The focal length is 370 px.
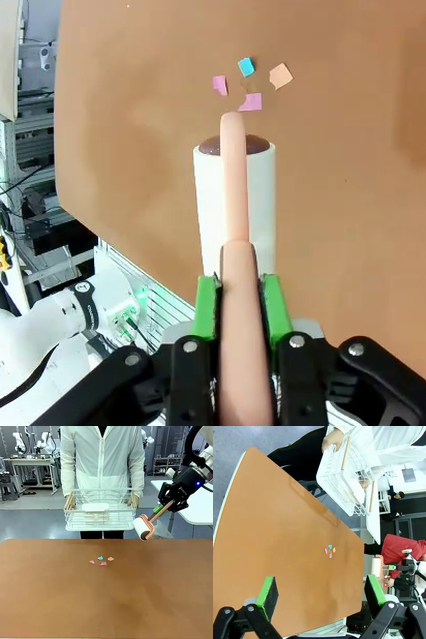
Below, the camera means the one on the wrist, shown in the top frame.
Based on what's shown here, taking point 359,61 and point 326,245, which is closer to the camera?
point 359,61

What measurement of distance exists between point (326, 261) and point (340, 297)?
48mm

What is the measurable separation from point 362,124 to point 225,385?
32.4cm

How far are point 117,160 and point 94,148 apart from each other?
86mm

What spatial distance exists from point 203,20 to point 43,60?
134.8 centimetres

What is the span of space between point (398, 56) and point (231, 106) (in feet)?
0.729

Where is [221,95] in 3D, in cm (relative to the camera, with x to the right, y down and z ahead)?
(1.0, -15.3, 47.2)

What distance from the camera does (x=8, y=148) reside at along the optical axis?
61.12 inches

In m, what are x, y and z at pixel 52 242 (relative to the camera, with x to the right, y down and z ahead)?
(-1.050, 0.188, 2.278)

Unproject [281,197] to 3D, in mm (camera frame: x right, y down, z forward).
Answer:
(83, -20, 448)

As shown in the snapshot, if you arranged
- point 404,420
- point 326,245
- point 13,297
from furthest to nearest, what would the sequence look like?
1. point 13,297
2. point 326,245
3. point 404,420

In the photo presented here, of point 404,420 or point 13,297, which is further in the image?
point 13,297

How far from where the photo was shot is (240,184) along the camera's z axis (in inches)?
6.63

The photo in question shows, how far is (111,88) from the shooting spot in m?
0.640

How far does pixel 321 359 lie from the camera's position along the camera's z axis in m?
0.106

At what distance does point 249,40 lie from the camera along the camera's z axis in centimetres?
42.2

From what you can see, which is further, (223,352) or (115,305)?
(115,305)

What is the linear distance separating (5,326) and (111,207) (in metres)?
0.367

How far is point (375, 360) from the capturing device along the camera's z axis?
97 millimetres

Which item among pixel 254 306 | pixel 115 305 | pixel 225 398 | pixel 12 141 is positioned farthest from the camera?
pixel 12 141

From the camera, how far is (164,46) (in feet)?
1.717

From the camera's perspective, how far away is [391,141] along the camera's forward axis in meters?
0.337

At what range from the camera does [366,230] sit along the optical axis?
0.380 metres
